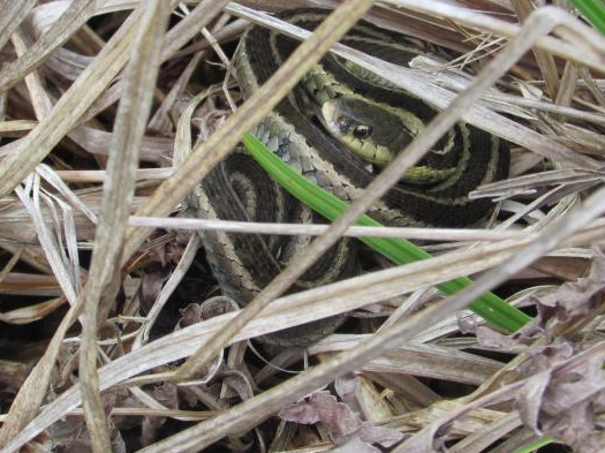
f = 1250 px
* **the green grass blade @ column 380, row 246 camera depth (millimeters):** 416
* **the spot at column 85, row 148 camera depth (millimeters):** 511
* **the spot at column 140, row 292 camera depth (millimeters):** 483
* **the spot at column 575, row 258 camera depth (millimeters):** 451
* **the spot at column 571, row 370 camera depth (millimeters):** 366
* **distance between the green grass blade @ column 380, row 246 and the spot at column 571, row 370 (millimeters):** 79
